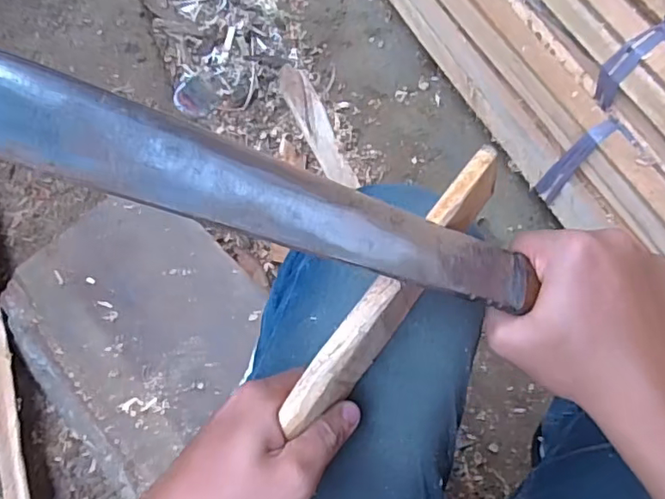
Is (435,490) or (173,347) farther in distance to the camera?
(173,347)

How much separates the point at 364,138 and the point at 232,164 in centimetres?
84.1

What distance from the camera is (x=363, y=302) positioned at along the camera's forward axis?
0.281 metres

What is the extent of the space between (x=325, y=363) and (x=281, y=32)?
1.035 m

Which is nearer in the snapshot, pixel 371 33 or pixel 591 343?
pixel 591 343

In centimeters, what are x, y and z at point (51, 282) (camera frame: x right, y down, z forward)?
(-41.3, 4.9, 81.8)

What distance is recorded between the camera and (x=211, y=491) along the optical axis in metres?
0.253

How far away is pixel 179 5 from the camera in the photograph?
118.9cm

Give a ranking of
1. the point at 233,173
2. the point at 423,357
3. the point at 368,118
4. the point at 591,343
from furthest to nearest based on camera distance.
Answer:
the point at 368,118 → the point at 423,357 → the point at 591,343 → the point at 233,173

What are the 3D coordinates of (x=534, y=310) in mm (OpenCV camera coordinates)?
(100, 30, 274)

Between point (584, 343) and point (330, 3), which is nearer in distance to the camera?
point (584, 343)

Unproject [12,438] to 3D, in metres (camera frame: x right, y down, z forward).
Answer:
(-0.432, 0.255, 0.752)

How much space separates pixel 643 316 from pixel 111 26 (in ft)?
3.752

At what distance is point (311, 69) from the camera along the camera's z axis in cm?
112.7

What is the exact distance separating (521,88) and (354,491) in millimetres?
662

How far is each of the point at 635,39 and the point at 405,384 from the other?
1.879 feet

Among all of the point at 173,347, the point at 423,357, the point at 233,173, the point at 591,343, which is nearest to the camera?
the point at 233,173

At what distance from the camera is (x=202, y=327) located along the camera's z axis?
790 millimetres

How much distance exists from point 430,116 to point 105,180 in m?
0.864

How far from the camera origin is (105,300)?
2.656ft

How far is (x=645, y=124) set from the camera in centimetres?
68.9

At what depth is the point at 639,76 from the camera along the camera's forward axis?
667 millimetres

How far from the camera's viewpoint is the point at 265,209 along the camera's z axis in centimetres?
23.9
